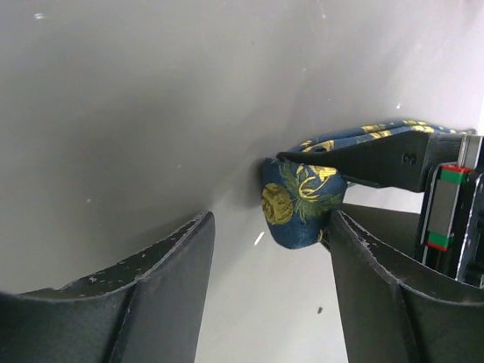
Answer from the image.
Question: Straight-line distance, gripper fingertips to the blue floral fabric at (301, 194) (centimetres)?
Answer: 1.8 centimetres

